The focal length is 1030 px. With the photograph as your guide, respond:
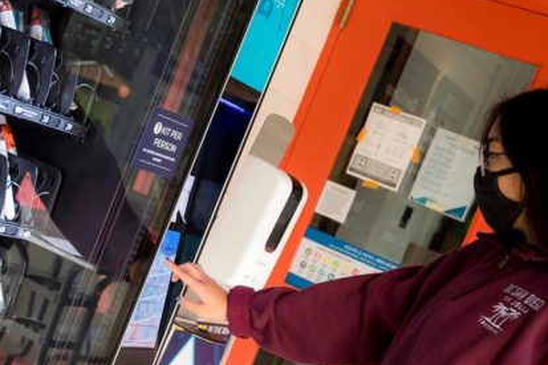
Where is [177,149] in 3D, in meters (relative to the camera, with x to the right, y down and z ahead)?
(-0.23, -0.08, 2.38)

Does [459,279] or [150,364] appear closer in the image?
[459,279]

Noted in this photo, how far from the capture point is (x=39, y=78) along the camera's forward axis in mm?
2229

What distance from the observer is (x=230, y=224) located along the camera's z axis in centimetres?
319

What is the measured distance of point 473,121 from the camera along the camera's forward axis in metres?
4.45

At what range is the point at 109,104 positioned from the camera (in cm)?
235

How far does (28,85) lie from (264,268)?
4.09ft

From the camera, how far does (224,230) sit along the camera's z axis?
319 cm

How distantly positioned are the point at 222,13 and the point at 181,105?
23cm

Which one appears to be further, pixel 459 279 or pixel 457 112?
pixel 457 112

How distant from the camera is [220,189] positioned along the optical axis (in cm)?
289

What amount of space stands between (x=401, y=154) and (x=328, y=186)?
0.36 metres

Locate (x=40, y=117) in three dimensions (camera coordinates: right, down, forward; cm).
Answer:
(-49, -14, 215)

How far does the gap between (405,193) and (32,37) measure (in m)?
2.52

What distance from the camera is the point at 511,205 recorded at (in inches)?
82.6

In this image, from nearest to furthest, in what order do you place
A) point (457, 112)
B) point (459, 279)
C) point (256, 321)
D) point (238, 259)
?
point (459, 279) → point (256, 321) → point (238, 259) → point (457, 112)

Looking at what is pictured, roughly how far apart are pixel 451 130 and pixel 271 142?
4.50ft

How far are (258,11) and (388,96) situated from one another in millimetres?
1708

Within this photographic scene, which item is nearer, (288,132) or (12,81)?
(12,81)

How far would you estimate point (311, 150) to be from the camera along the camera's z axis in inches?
185

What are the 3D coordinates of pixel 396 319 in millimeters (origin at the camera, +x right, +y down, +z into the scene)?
(261, 295, 2243)

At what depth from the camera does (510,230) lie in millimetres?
2043

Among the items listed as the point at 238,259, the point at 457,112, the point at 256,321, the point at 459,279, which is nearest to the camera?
the point at 459,279
